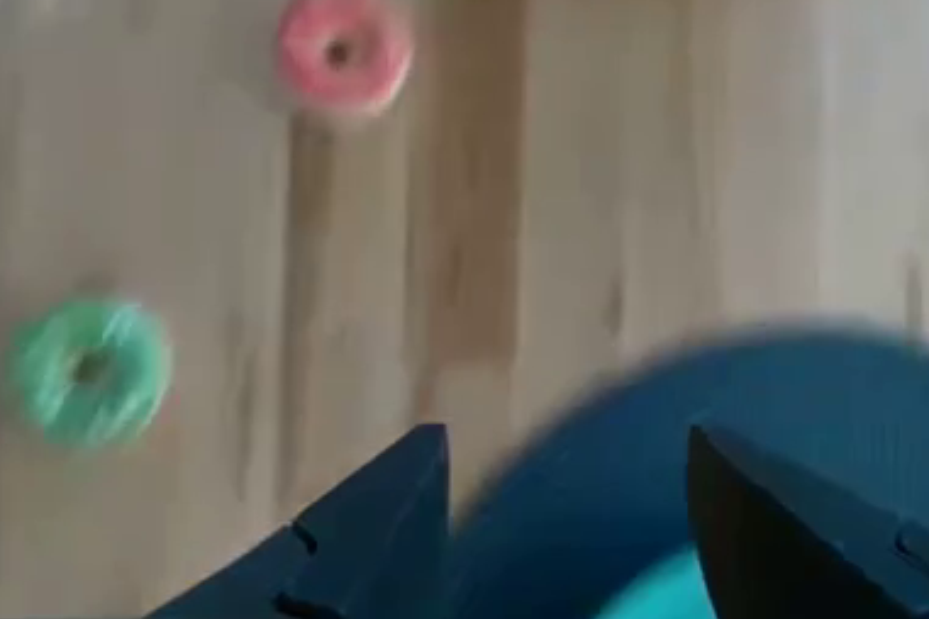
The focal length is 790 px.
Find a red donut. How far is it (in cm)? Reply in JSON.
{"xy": [342, 40], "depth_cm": 27.8}
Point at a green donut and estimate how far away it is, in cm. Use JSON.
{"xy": [88, 364], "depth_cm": 25.5}
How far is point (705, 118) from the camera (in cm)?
33.0
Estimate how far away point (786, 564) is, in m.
0.077
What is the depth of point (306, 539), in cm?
7.1
